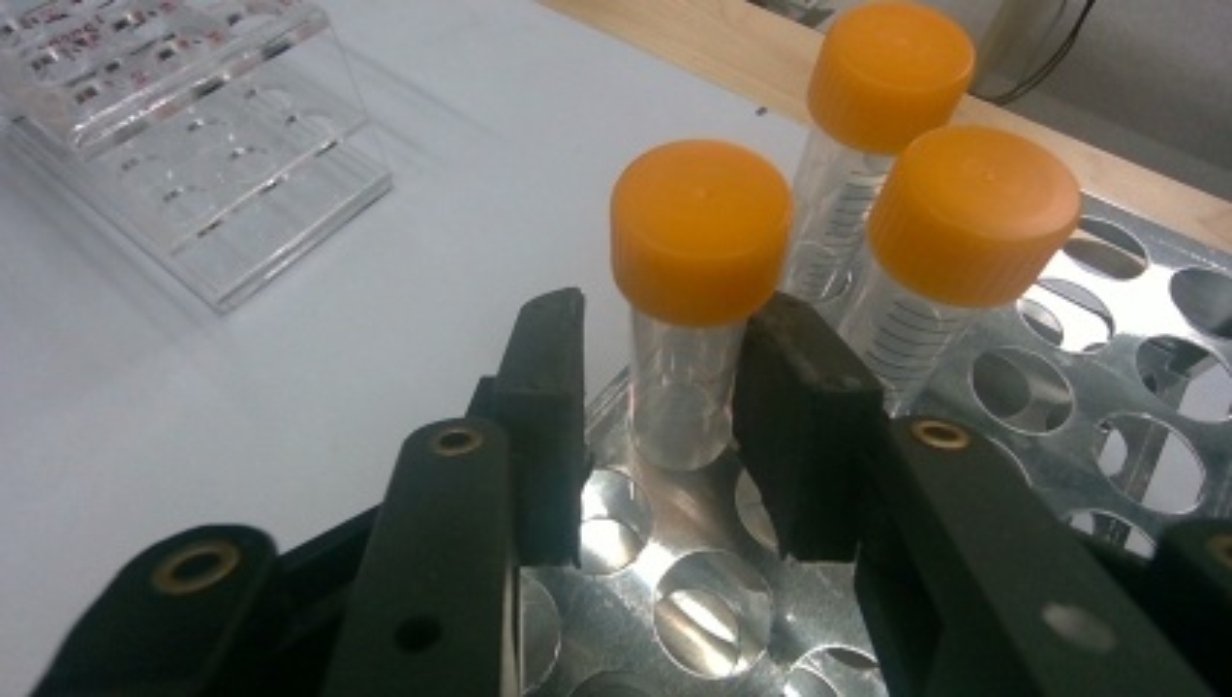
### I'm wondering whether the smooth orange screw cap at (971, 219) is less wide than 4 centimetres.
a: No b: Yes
b

